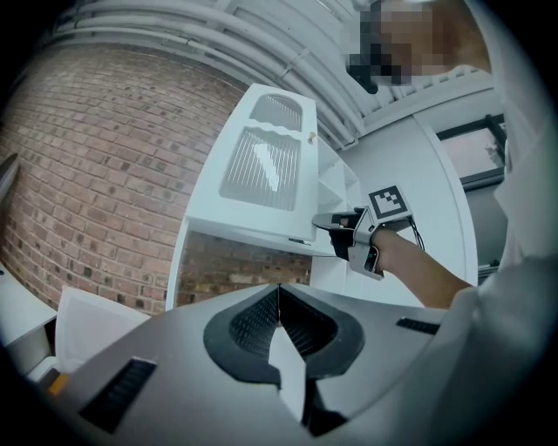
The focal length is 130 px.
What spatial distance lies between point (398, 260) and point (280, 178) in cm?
30.2

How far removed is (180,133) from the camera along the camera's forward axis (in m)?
0.508

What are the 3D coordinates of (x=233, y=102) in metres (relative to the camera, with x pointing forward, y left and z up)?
(0.729, 0.323, 0.851)

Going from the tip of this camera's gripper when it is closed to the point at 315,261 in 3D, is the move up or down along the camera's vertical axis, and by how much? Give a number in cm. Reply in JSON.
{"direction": "down", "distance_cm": 20.4}

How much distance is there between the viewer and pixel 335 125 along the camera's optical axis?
1.121m

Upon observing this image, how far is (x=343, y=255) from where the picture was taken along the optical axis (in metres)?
0.261

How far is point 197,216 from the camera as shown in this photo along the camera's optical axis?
25.6 cm

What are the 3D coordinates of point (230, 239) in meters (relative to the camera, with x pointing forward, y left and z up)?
(0.582, 0.219, -0.086)

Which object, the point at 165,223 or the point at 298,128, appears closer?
the point at 298,128

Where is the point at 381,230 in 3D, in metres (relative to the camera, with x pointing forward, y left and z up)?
(0.186, -0.172, -0.017)

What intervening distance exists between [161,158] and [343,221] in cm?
74.8

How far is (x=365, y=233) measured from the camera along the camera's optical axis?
0.189m

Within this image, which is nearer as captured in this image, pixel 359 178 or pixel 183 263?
pixel 183 263

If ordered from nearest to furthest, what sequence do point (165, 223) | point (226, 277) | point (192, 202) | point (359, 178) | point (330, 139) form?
1. point (192, 202)
2. point (165, 223)
3. point (226, 277)
4. point (359, 178)
5. point (330, 139)

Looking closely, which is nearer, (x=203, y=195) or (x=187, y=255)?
(x=203, y=195)

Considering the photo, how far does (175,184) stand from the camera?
0.488m

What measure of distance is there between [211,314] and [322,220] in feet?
0.853

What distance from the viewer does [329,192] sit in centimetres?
66.7

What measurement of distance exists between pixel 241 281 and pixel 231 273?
0.238 ft

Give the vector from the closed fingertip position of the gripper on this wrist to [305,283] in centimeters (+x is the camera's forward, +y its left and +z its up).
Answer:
(76.0, -18.6, -39.6)

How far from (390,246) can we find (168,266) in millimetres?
693

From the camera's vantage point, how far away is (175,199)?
1.586 feet

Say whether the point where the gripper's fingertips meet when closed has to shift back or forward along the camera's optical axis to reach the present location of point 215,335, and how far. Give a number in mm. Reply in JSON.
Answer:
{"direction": "back", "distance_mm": 66}

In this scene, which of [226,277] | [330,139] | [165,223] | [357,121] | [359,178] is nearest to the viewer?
[165,223]

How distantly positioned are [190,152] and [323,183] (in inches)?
26.63

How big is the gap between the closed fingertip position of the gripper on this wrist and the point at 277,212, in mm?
196

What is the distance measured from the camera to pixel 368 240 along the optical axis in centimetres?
18.7
